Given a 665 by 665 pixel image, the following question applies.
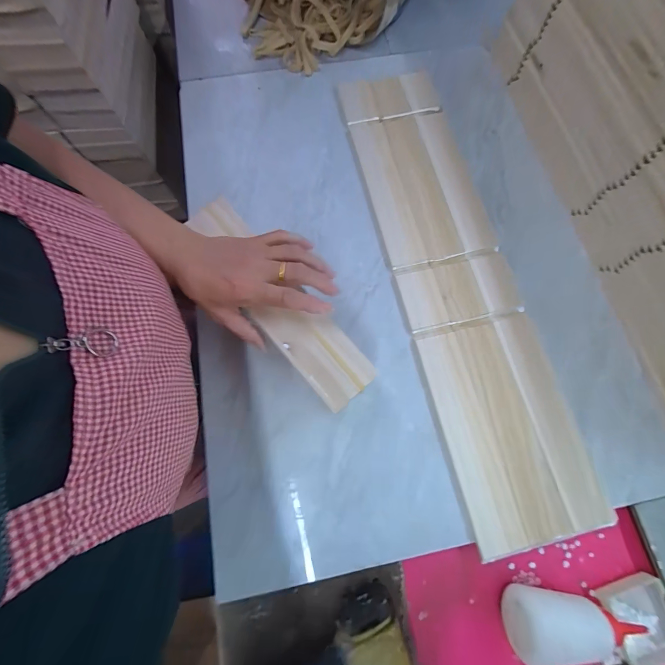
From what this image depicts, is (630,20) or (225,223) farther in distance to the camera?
(630,20)

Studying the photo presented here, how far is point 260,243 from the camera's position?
320 mm

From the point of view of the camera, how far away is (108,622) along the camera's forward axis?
0.532 ft

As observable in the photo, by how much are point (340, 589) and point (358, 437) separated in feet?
0.549

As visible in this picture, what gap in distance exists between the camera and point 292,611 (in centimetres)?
36.3

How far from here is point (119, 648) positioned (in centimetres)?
16.1

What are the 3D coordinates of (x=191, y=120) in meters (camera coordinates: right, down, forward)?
(-0.247, -0.373, 0.527)

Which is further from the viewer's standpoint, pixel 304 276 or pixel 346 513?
pixel 346 513

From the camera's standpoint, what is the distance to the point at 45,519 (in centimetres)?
15.4

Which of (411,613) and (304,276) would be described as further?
(411,613)

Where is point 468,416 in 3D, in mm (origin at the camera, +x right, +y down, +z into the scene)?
(176, 106, 392)

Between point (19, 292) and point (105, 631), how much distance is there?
0.179 metres

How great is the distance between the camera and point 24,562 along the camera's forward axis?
0.143m

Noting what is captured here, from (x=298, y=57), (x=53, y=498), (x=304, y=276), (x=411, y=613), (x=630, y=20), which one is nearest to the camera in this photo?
(x=53, y=498)

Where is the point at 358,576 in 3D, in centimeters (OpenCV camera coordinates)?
(3.1, 28.3, 36.5)

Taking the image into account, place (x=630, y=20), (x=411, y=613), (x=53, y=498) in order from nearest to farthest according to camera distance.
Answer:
(x=53, y=498)
(x=411, y=613)
(x=630, y=20)

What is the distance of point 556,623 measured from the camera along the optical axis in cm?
33.3

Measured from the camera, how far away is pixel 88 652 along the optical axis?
0.497ft

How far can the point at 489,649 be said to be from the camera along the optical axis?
1.174 feet

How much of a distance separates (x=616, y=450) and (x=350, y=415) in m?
0.344

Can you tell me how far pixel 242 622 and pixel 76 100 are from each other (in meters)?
0.743

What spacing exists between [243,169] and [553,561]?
28.08 inches

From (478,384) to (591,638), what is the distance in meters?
0.275
